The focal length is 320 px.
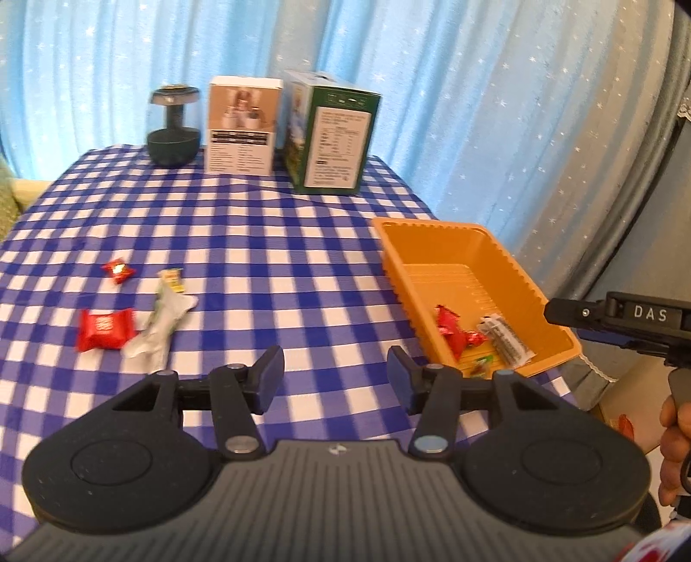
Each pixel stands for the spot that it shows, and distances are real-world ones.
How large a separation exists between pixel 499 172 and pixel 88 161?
44.35 inches

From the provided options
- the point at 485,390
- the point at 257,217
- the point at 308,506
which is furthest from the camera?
the point at 257,217

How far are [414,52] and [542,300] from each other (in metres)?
0.66

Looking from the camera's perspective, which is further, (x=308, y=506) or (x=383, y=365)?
(x=383, y=365)

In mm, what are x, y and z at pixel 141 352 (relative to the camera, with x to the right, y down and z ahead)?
(-183, 73, 256)

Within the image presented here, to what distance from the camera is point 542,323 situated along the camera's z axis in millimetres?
368

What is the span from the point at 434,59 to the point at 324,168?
1.739 feet

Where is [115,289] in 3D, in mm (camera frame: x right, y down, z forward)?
(-272, 20, 328)

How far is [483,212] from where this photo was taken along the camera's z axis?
0.95 m

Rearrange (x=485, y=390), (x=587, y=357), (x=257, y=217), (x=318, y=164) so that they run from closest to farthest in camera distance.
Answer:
(x=485, y=390) → (x=257, y=217) → (x=318, y=164) → (x=587, y=357)

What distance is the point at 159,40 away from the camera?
619mm

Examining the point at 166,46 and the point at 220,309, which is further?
the point at 166,46

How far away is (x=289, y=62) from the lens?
0.64 metres

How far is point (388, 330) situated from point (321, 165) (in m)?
0.33

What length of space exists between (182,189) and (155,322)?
32.8cm

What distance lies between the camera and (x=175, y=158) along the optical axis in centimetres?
56.9

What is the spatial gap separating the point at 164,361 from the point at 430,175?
2.884 ft

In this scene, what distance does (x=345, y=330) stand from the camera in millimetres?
365

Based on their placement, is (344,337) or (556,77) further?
(556,77)

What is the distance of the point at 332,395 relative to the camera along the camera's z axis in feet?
0.98

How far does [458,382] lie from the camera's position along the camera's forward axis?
0.287 ft

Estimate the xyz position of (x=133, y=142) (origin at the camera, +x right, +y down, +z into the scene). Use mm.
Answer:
(-659, -424, 833)

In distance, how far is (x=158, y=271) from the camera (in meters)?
0.37
